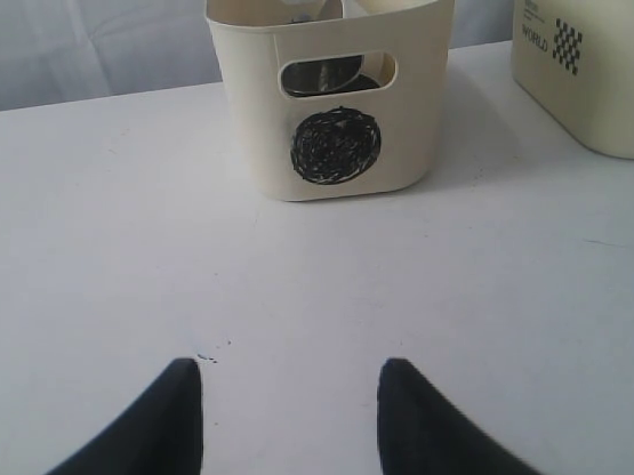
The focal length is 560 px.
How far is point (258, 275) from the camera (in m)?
0.376
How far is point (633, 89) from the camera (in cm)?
38.5
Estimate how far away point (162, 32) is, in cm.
65.9
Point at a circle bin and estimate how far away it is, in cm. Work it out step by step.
Position in the image: (351, 139)
Edge pixels: (229, 100), (441, 100)
Span in the image = 441 - 229 = 212 px
True span ~ 14.4 cm
Distance = focal length * true span / span in the image = 560 * 14.4 / 212 = 38.0 cm
